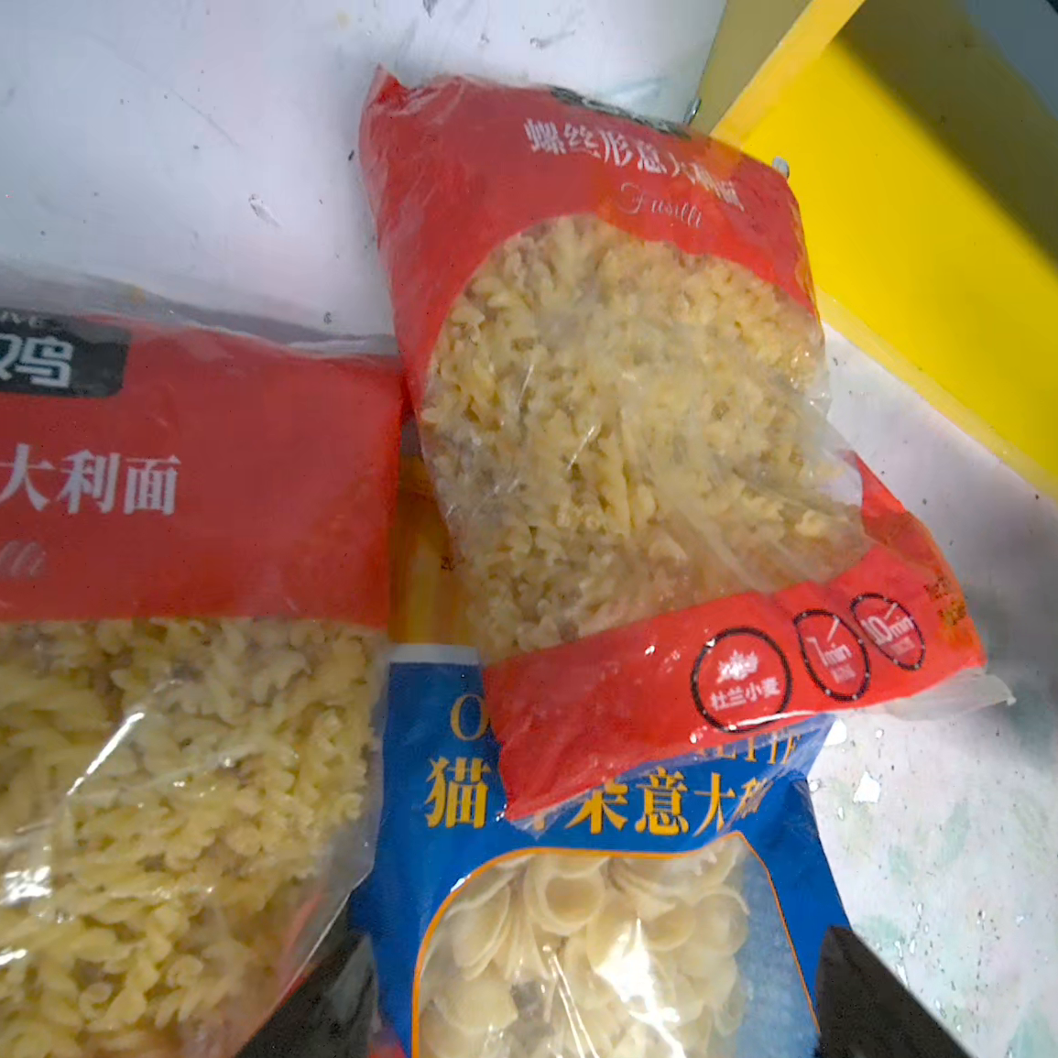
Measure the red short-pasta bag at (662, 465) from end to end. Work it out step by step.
Real span ≈ 18.2 cm
Edges: (542, 88), (749, 739)
Span in pixels = sqrt((749 - 542)^2 + (739 - 88)^2) = 683 px
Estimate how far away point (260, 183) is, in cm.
19.4
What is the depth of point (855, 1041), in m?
0.08
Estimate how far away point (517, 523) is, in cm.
14.8
